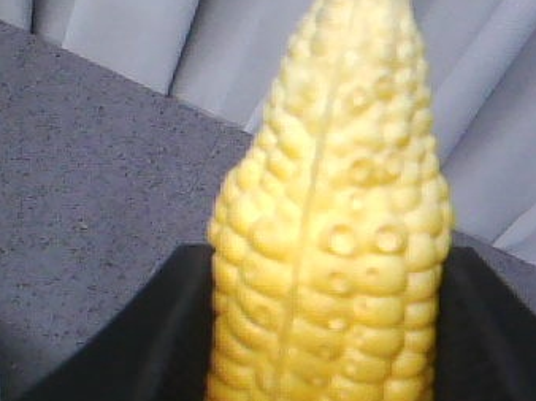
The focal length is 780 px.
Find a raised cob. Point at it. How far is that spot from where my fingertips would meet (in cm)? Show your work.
Where the fingertips would meet: pixel (327, 302), depth ~ 12.0 cm
Raised cob: pixel (332, 230), depth ~ 10.6 cm
Ahead = object depth - fingertip depth = 10.6 - 12.0 = -1.4 cm
Right of the fingertips ~ 0.1 cm
Down from the fingertips ~ -1.3 cm
Total distance = sqrt(ahead**2 + right**2 + down**2) = sqrt((-1.4)**2 + 0.1**2 + (-1.3)**2) = 1.9 cm
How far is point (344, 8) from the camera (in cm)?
11.2
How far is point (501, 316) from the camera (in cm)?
9.4
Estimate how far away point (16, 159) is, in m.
0.59
